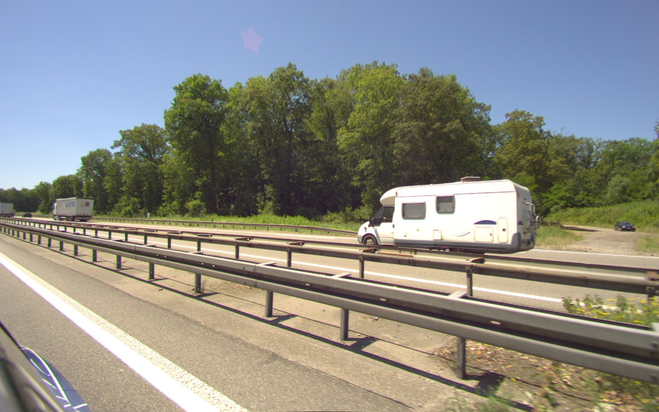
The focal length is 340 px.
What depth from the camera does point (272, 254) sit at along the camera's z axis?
40.6 ft

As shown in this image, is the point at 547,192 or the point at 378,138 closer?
the point at 547,192

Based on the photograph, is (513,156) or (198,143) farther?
(198,143)

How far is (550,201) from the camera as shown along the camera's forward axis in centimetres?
1008

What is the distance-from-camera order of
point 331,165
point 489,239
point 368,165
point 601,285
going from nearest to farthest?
point 601,285 < point 489,239 < point 368,165 < point 331,165

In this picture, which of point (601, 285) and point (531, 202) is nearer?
point (601, 285)

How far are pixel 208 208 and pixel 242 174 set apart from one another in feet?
36.2

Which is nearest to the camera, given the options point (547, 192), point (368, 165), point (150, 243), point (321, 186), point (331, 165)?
point (547, 192)

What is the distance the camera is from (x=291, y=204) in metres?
54.7

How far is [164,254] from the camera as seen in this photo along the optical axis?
1173cm

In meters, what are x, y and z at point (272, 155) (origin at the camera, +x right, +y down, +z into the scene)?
(-7.92, -7.38, 52.44)

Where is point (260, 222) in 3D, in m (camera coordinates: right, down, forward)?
(-7.82, 2.13, 42.08)

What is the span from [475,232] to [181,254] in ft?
32.9

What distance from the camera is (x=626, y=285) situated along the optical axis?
4215mm

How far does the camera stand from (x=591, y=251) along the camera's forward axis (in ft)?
30.8

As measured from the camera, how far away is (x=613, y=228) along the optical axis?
9.75 metres

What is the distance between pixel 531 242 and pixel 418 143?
30744mm

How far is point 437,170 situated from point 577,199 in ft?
90.9

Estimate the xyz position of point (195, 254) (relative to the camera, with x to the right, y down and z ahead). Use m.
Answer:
(-4.54, 1.69, 12.04)

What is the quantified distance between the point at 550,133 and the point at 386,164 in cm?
2824

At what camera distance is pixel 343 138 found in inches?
1871

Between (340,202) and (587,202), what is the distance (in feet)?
130

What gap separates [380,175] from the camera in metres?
41.2
